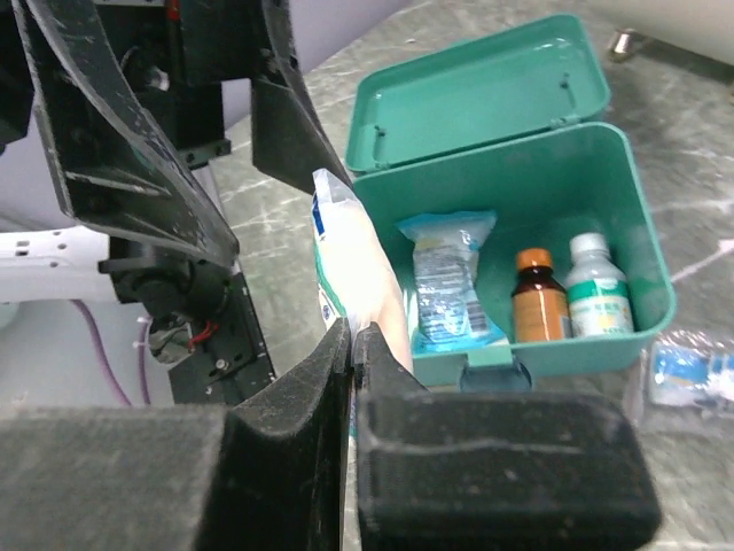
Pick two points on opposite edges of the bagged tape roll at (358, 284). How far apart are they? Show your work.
True size ≈ 2.7 cm
Edges: (317, 279), (390, 265)
Apparent size = √((390 - 317)² + (279 - 265)²) = 74 px
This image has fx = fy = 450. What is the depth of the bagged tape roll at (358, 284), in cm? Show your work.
Depth = focal length × true size / apparent size = 450 × 2.7 / 74 = 16.4 cm
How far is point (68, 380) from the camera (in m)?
0.585
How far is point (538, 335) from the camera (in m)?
0.349
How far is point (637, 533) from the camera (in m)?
0.028
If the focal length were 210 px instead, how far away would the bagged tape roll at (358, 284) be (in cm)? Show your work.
Depth = focal length × true size / apparent size = 210 × 2.7 / 74 = 7.7 cm
